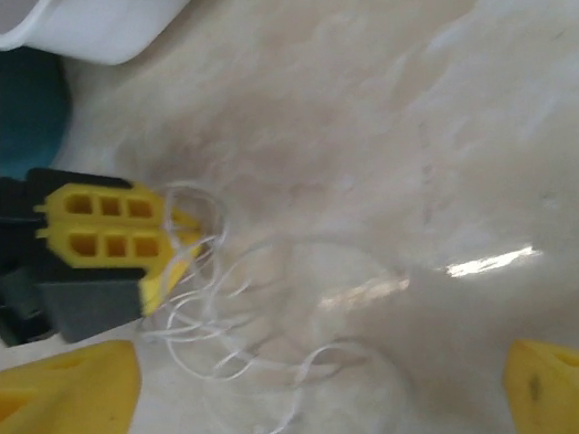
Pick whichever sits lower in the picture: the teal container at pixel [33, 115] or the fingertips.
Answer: The fingertips.
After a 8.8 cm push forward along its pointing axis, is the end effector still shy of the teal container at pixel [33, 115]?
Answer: Yes.
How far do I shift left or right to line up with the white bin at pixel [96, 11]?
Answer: Left: 10 cm.
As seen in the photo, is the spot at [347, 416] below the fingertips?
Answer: Yes.
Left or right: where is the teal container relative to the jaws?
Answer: Left.
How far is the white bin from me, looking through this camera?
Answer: Approx. 19 cm.
